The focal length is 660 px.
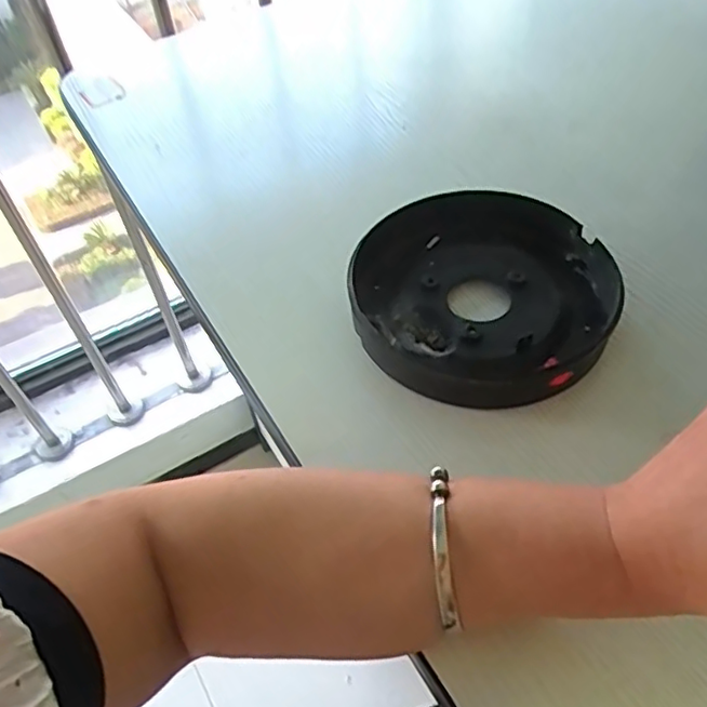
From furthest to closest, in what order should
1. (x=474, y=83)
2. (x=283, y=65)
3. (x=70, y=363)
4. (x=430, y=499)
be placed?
(x=70, y=363)
(x=474, y=83)
(x=283, y=65)
(x=430, y=499)

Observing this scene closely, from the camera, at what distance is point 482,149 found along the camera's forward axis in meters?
1.10

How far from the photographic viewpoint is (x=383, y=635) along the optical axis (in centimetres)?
25.7

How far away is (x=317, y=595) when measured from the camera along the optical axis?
256 millimetres

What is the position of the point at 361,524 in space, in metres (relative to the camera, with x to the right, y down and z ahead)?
(0.003, 0.068, 0.261)

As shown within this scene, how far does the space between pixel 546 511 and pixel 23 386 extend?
1.08 metres

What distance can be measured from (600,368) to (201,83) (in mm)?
570

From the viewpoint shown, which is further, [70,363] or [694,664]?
[70,363]

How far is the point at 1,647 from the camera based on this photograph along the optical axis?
213 millimetres

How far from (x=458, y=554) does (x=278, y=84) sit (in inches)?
29.09

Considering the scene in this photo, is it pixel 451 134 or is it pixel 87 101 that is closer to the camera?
pixel 87 101

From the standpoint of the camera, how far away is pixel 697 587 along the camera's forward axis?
8.47 inches

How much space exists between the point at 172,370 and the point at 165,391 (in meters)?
0.04

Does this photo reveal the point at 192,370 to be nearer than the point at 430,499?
No

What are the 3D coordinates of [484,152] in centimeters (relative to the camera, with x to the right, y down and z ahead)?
(22.0, -33.6, 110.4)

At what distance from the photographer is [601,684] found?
0.869 ft

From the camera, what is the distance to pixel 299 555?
26.2 cm

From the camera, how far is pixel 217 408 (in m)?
1.15

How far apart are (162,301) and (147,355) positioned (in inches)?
8.52

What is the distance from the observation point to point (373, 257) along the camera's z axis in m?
0.41

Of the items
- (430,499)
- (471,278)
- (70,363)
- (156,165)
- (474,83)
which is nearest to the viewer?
(430,499)

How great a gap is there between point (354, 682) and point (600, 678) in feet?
2.60

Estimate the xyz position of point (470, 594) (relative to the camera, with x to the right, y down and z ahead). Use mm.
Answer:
(45, 91, 250)
